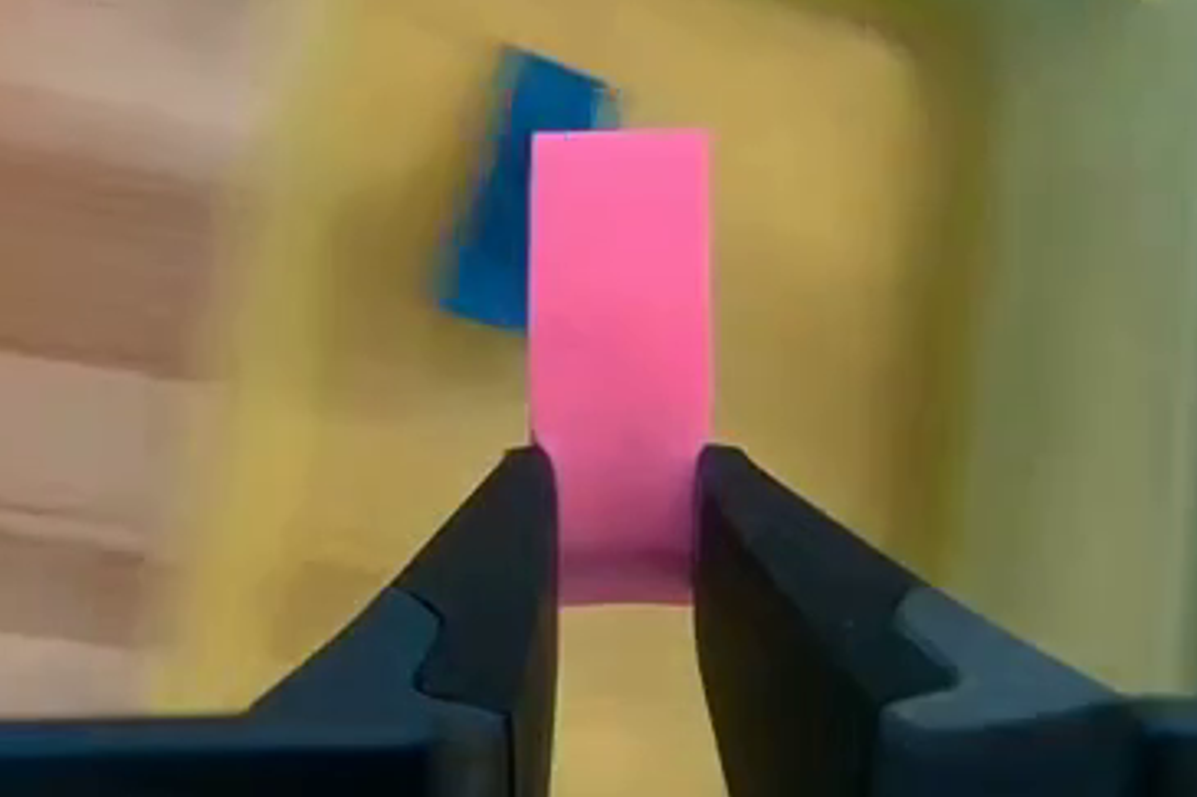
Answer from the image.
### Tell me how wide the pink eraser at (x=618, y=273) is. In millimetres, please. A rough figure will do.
17 mm.

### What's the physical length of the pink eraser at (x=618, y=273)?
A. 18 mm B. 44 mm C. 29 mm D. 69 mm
B

